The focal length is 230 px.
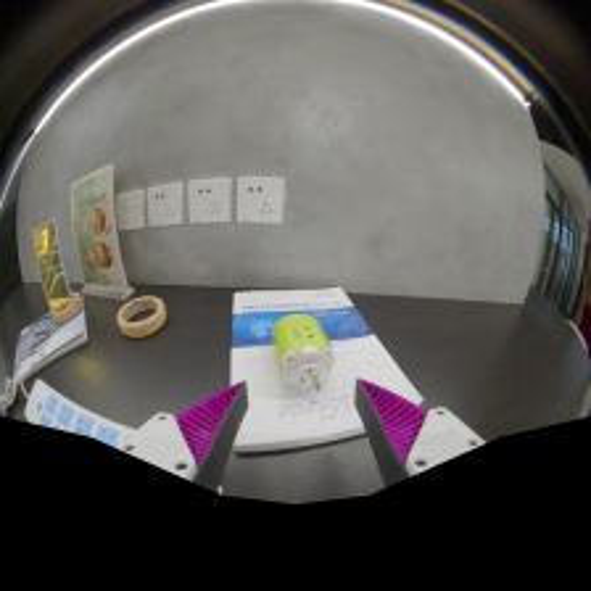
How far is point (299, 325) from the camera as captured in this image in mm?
255

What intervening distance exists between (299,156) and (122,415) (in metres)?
0.492

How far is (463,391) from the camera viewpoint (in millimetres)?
250

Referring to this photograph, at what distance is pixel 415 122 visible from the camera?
0.321 meters

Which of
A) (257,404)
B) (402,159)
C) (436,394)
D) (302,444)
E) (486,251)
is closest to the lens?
(302,444)

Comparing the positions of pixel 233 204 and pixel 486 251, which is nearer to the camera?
pixel 233 204

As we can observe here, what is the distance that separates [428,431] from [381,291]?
0.455m

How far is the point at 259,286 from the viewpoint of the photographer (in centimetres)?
49.1

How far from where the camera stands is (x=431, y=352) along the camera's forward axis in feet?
1.093

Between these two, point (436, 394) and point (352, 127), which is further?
point (352, 127)

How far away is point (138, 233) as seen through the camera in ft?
1.377

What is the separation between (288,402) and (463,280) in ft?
1.777

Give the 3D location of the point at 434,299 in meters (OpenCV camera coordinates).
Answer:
(0.342, 0.011, 0.499)

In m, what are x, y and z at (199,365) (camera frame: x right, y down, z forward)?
(-0.134, 0.098, 0.290)

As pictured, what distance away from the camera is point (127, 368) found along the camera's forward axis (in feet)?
0.855

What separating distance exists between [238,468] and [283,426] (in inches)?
2.62

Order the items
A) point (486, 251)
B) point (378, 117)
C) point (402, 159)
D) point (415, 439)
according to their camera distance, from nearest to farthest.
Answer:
1. point (415, 439)
2. point (378, 117)
3. point (402, 159)
4. point (486, 251)

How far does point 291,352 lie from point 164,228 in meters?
0.391

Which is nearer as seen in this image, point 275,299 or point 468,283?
point 275,299

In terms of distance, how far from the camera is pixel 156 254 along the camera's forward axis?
0.447 m

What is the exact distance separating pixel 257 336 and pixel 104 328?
1.035 ft

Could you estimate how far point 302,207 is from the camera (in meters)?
0.415

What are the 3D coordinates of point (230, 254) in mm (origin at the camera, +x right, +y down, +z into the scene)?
(-133, -82, 455)
